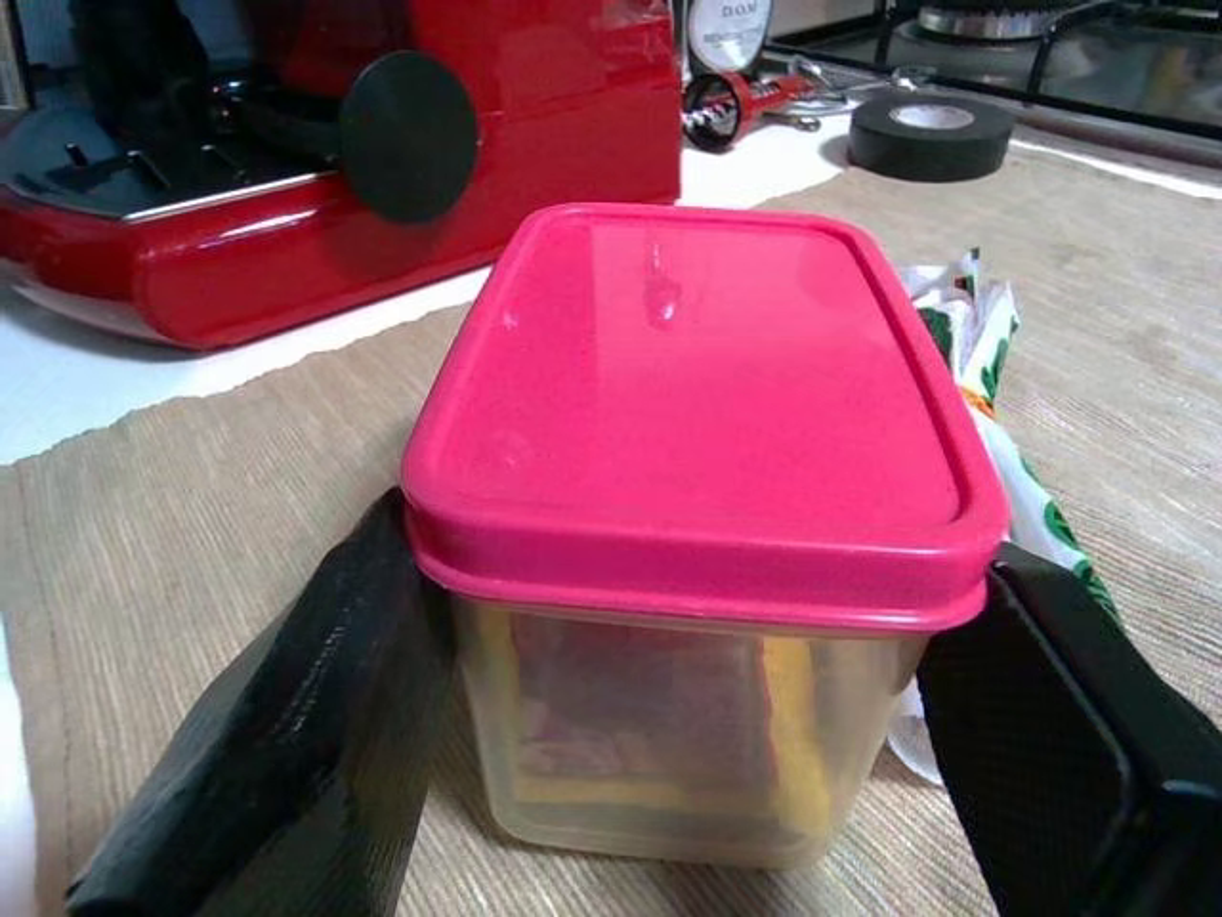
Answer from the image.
The box appears at a camera distance of 7.5 centimetres.
Judging from the image, the box is about 10.6 centimetres long.
The estimated depth of the pink lid from the camera is 9.0 centimetres.
A grasp on the box requires a jaw opening of about 5.5 centimetres.
